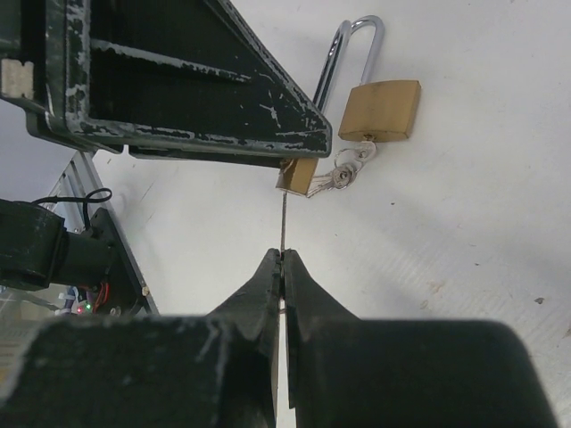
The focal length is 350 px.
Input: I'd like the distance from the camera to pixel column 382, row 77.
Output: 292 millimetres
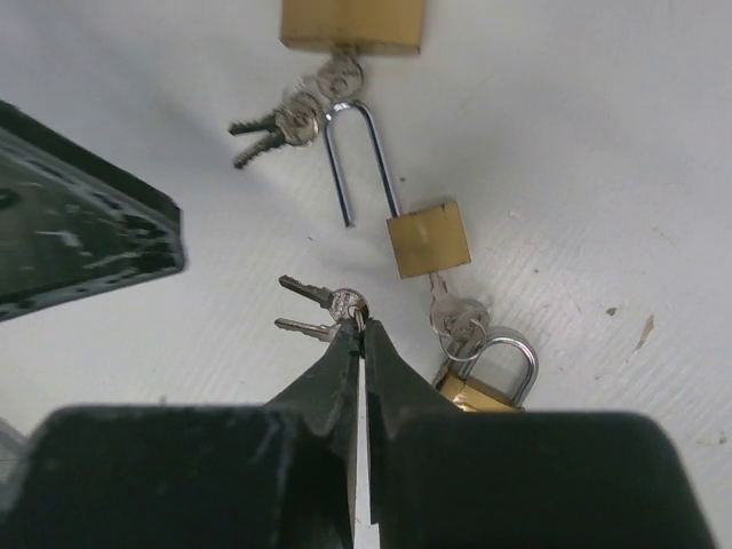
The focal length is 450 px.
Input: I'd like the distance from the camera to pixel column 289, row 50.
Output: 190 millimetres
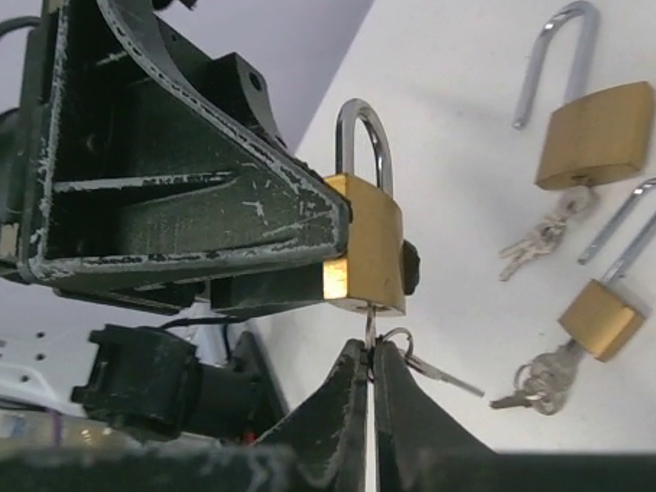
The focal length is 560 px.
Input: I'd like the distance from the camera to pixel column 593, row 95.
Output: 279 millimetres
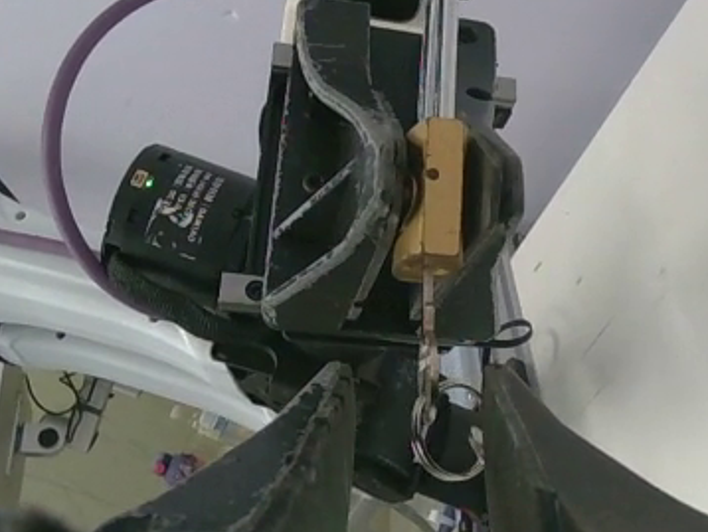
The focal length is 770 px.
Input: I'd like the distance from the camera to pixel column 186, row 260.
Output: 296 millimetres
